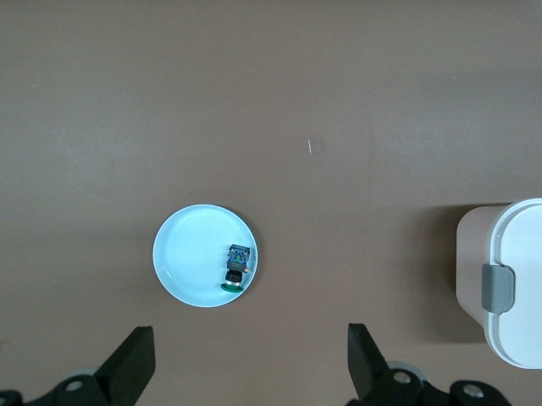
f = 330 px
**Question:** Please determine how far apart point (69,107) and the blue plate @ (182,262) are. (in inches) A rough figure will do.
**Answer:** 13 in

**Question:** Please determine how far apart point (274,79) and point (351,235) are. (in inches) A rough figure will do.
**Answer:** 12 in

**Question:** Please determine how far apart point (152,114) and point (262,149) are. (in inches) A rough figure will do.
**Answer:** 8 in

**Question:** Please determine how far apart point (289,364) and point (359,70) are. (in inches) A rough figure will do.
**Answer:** 21 in

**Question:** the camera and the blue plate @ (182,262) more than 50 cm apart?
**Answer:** yes

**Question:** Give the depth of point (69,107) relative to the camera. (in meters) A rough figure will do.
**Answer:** 0.57 m

